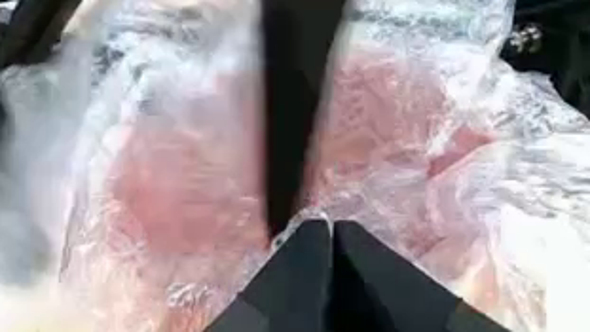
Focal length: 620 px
(1) How far into the scene is the point at column 272, row 12, counting from the camera? Use centimetres. No need to be exact. Just the number.
Solution: 10
(2) Which is closer to the camera if you compare the point at column 334, row 249 and the point at column 579, row 57?
Solution: point at column 334, row 249
(3) what is distance of the point at column 528, row 2 to the camera
Use centimetres. No need to be exact. Just the number.
Solution: 36
(4) Is the point at column 18, row 54 more in the foreground than the point at column 551, row 59?
Solution: Yes.
(5) Guess how far the point at column 285, row 0 is from the lens. Use centimetres. No need to be exact. Just the number.
Solution: 10
(6) What is the true 3D distance from the point at column 551, row 59 to the point at column 18, row 54? Use centimetres. No need to be exact. Just the number.
Solution: 31
